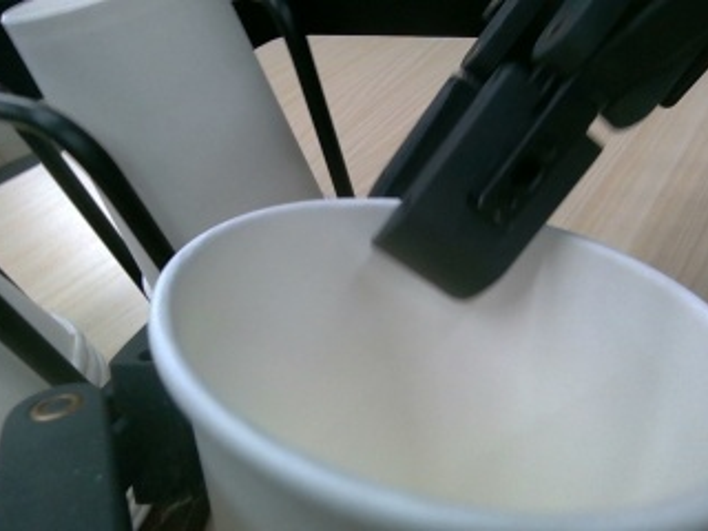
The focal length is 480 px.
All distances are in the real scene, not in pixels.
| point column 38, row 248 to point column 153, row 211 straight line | 25.6 cm |
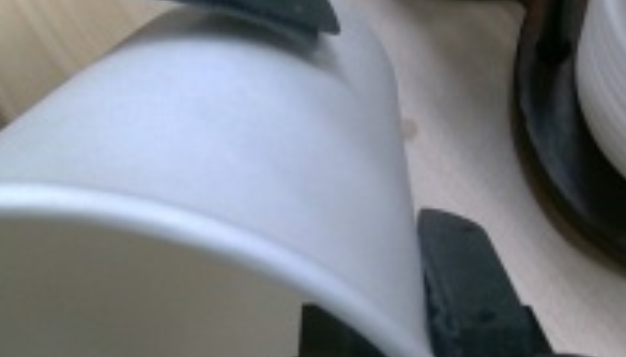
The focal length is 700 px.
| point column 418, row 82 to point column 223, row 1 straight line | 10.8 cm |
